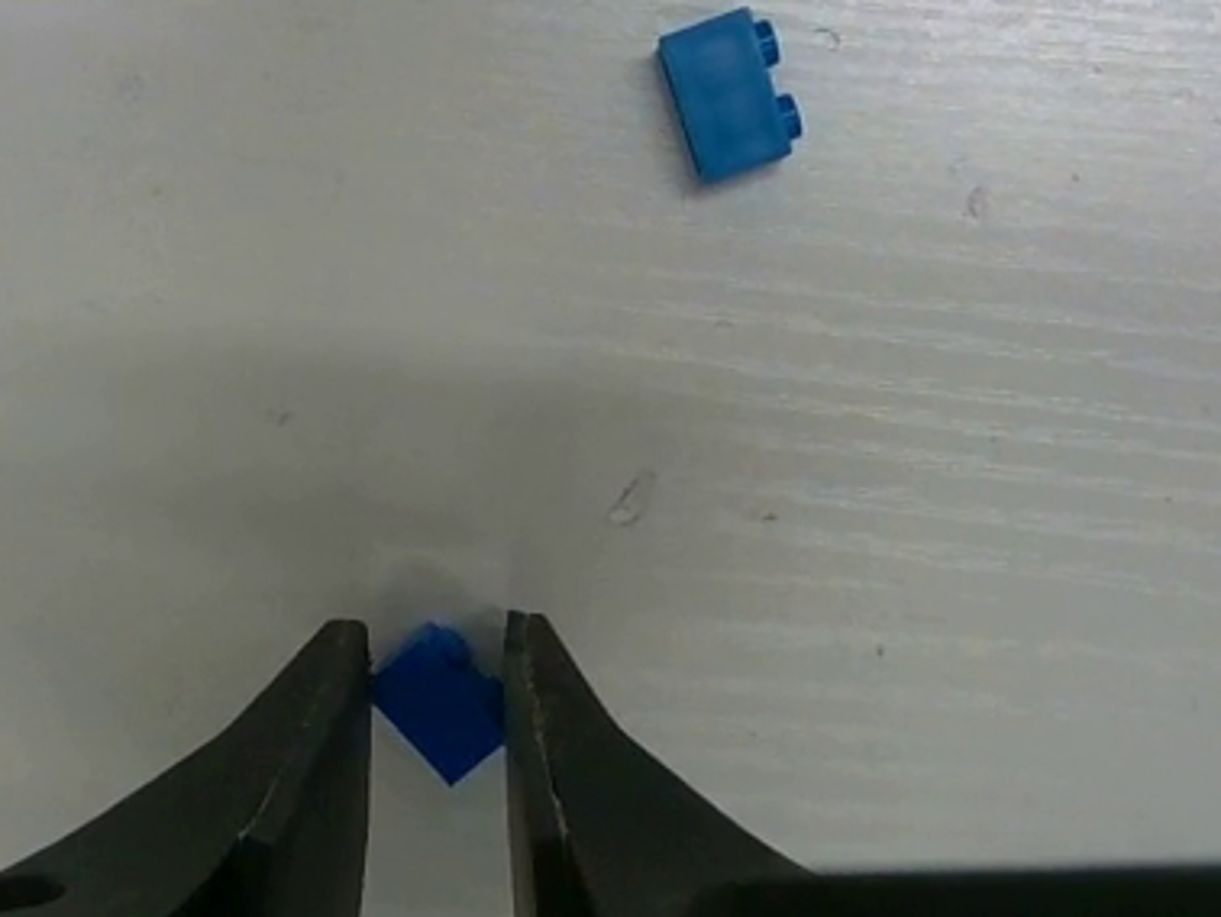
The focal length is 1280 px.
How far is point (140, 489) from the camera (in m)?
0.15
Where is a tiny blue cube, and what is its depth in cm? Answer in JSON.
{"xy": [741, 124], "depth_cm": 13.3}
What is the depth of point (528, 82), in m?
0.14
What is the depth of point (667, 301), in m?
0.14
